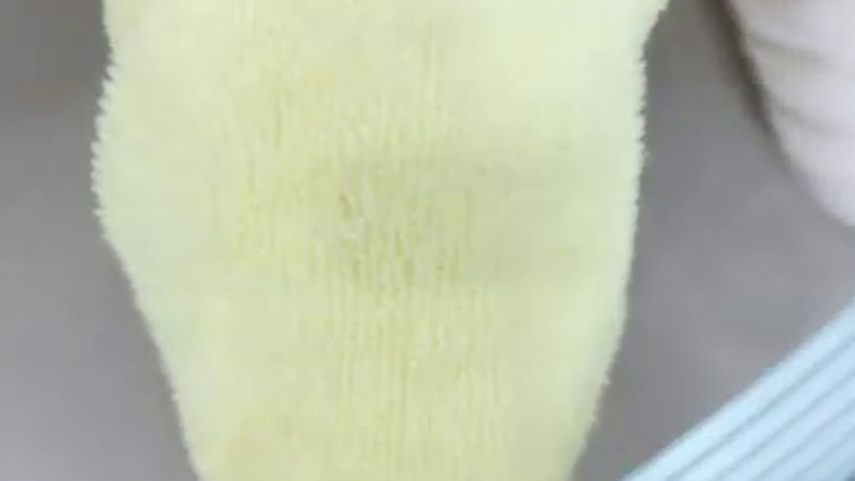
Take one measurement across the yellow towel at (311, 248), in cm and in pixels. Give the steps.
Real size ≈ 6.3 cm
Edges: (114, 248), (630, 248)
Size in the image = 630 - 114 = 516 px
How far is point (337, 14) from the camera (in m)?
0.080
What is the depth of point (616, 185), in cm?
9.0
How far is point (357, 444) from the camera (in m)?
0.092
